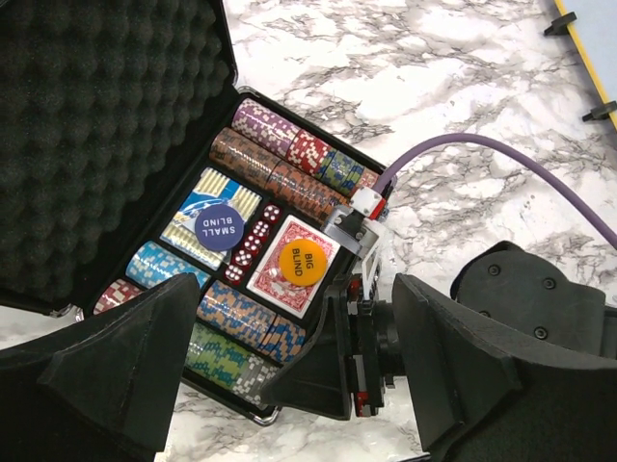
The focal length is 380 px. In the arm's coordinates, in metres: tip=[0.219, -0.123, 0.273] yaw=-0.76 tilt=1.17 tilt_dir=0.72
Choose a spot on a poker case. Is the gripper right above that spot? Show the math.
Poker case: pixel (84, 214)
Going straight down, the gripper lands at: (259, 319)
Offset right in the picture ≈ -0.150 m
Offset up in the picture ≈ 0.081 m
Picture right, in the arm's axes = (cos(yaw), sin(yaw)) = (cos(-0.76), sin(-0.76)) = (0.725, -0.689)
Picture up, in the arm's axes = (-sin(yaw), cos(yaw)) = (0.689, 0.725)
Move = offset right × picture right + offset up × picture up = -0.150 × (0.725, -0.689) + 0.081 × (0.689, 0.725) = (-0.053, 0.162) m
New position = tip + move = (0.219, -0.123) + (-0.053, 0.162) = (0.166, 0.039) m
Distance to move = √((-0.053)² + 0.162²) = 0.170 m
Lined up (within 0.02 m)? 0.170 ≥ 0.02, so no
